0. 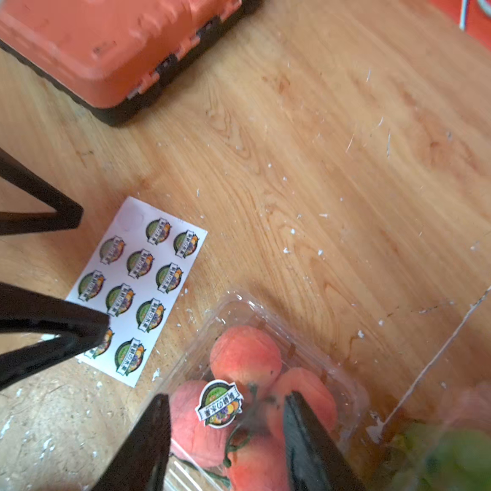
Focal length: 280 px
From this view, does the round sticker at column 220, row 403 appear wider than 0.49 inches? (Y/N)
Y
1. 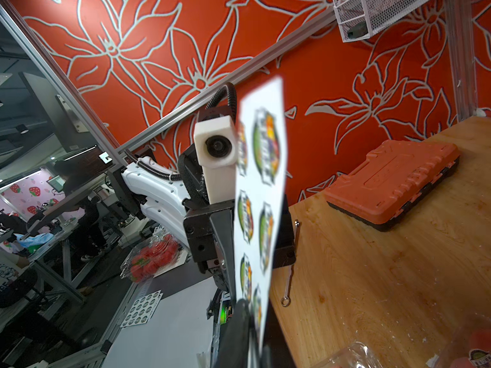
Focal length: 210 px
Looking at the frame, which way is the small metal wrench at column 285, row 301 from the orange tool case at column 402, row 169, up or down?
Down
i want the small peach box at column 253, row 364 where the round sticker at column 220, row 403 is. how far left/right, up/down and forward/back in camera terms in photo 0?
0.7 inches to the left / 0.7 inches down / 0.3 inches back
